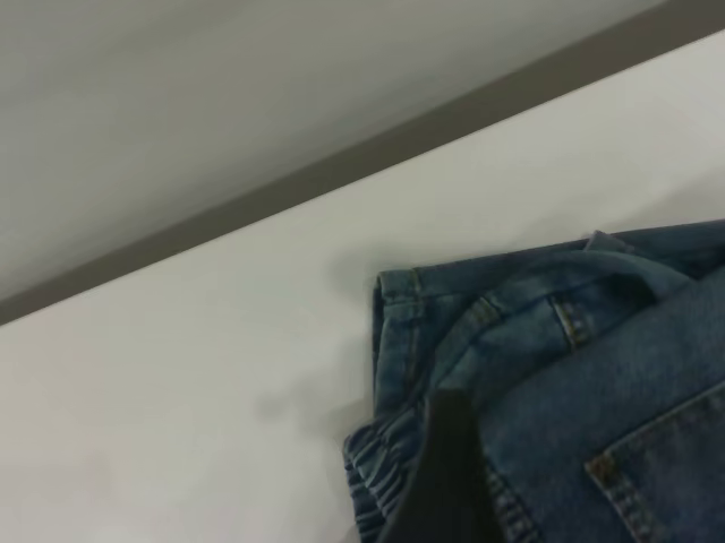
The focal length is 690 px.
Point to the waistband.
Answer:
(380,481)

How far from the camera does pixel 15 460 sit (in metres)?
0.366

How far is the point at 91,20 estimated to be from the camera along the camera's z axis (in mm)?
373

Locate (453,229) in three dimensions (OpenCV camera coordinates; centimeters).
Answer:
(4.4, -2.7, 36.4)

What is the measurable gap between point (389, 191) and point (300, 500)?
6.52 inches

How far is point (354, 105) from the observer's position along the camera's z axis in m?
0.440

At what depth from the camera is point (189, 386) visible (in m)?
0.363

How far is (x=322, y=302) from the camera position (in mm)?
365

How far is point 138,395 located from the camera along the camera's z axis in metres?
0.366

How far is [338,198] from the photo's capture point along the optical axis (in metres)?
0.374

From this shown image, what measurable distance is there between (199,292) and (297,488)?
4.52 inches

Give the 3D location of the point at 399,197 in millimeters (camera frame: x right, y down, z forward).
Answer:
(15, -45, 371)

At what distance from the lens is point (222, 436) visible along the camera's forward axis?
357 millimetres

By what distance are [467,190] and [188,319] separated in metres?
0.163

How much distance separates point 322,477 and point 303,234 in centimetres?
12.7
